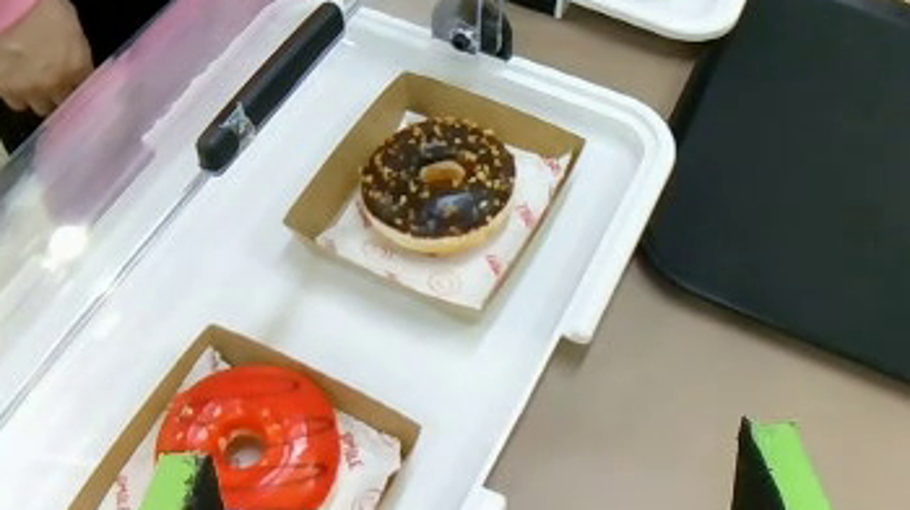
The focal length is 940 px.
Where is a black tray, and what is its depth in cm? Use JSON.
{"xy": [846, 204], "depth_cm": 58.0}
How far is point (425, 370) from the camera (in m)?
0.502
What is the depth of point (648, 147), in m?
0.581
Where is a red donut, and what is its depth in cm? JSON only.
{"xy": [261, 412], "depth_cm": 44.9}
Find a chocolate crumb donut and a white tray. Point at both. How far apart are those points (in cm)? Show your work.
Chocolate crumb donut: at (435, 188), depth ≈ 54.8 cm
White tray: at (227, 266), depth ≈ 54.7 cm
Gap across the image ≈ 13.1 cm
Depth gap = 54.8 - 54.7 = 0.1 cm
Total distance = √(gap across the image² + depth gap²) = √(13.1² + 0.1²) = 13.1 cm
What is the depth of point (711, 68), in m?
0.651
